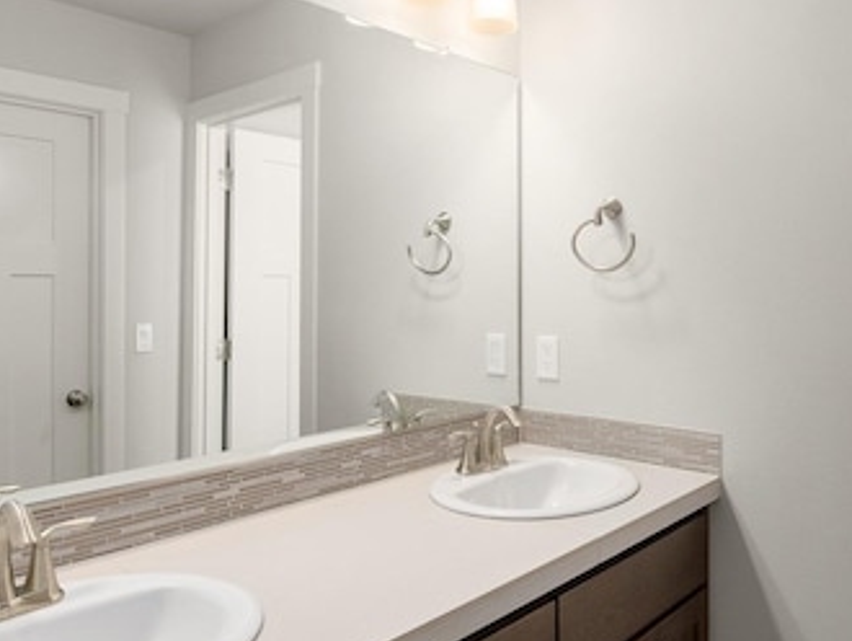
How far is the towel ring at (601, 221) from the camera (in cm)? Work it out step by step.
Opposite edges: (596, 207), (622, 269)
Actual size ≈ 17.1 cm
Size in pixels = √((622 - 596)² + (269 - 207)²) = 67 px
Focal length ≈ 740 px
Distance = focal length · actual size / size in pixels = 740 · 17.1 / 67 = 188.9 cm
